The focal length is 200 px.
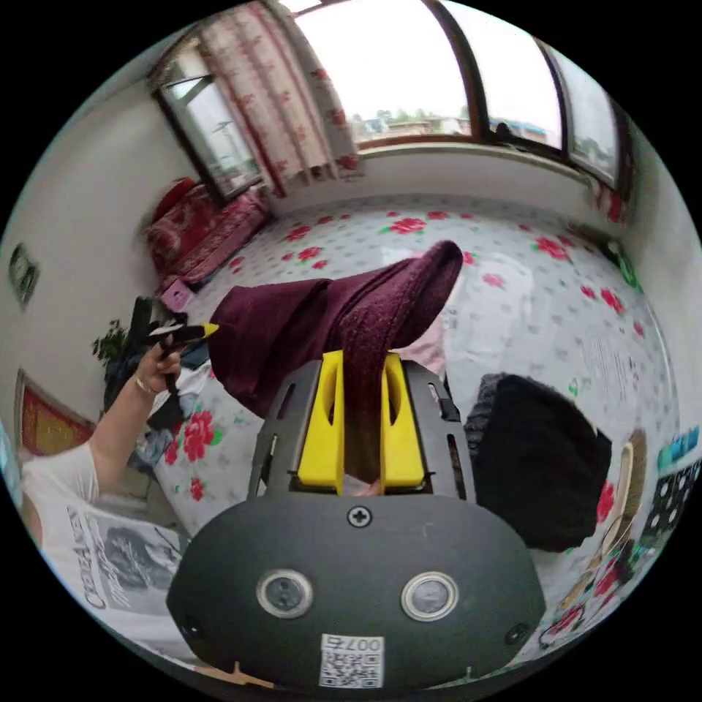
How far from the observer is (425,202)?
1.050 m

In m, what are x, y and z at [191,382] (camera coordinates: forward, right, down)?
(0.707, -0.675, 0.106)

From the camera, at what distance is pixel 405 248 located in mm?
836

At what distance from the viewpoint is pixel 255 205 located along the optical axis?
1408mm

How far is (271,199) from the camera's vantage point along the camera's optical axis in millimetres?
1436

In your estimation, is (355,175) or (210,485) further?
(355,175)

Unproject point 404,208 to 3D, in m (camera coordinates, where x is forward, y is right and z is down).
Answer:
(1.059, 0.329, -0.928)

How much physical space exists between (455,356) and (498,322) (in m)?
0.200

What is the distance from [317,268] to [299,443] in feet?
3.269

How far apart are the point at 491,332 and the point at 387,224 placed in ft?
2.779

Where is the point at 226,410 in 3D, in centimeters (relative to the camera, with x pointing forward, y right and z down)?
(64.2, -45.1, 18.9)

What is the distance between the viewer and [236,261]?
135.0cm

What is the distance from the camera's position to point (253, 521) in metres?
0.042

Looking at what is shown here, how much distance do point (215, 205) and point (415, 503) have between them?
6.564ft

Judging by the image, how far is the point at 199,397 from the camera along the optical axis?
714 mm

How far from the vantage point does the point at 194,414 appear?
676mm

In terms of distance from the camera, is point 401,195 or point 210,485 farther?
point 401,195

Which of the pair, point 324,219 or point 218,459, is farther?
point 324,219

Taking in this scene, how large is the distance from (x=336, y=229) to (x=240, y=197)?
104.9 centimetres

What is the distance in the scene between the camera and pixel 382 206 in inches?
44.89

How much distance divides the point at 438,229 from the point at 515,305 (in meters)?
0.583
